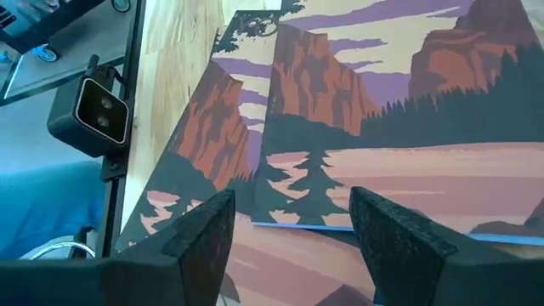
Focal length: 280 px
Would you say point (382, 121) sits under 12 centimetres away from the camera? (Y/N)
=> N.
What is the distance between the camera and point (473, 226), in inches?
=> Approximately 5 inches.
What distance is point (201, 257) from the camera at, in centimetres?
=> Approximately 7 centimetres.
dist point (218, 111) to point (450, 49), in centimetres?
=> Approximately 17 centimetres.
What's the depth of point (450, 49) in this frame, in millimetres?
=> Approximately 184 millimetres.
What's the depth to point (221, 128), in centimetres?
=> Approximately 21 centimetres.
